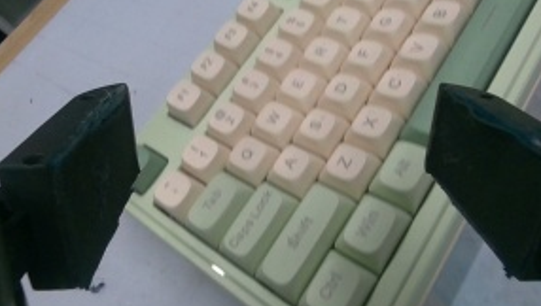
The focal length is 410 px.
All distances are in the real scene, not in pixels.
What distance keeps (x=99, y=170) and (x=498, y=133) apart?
81 mm

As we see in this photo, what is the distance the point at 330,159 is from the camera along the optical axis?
15.4cm

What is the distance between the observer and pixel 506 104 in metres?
0.091

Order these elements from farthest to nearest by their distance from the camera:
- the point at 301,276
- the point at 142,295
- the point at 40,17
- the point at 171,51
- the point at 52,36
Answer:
the point at 40,17, the point at 52,36, the point at 171,51, the point at 142,295, the point at 301,276

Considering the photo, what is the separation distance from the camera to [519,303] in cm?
13.6

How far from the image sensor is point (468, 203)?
92 mm

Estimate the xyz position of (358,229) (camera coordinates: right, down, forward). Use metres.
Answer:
(0.029, 0.025, 0.138)

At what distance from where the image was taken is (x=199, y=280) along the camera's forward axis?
183 mm

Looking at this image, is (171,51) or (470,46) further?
(171,51)

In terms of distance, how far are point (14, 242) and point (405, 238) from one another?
0.113 meters

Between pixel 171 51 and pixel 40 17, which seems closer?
pixel 171 51

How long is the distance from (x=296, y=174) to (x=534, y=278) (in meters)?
0.087

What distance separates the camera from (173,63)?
26.6 centimetres

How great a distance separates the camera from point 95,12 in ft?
1.112

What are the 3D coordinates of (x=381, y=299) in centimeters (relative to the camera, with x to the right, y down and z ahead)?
(3.5, 4.6, 13.2)

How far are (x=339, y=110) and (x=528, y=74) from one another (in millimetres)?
70

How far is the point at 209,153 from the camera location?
171mm

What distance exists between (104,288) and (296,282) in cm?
11.1

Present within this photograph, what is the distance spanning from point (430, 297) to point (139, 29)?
10.32 inches

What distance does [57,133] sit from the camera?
0.078 meters

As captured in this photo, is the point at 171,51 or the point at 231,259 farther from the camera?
the point at 171,51

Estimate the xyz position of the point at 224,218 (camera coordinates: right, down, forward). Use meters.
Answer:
(-0.018, 0.025, 0.158)

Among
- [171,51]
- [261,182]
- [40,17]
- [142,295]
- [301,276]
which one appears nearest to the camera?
[301,276]
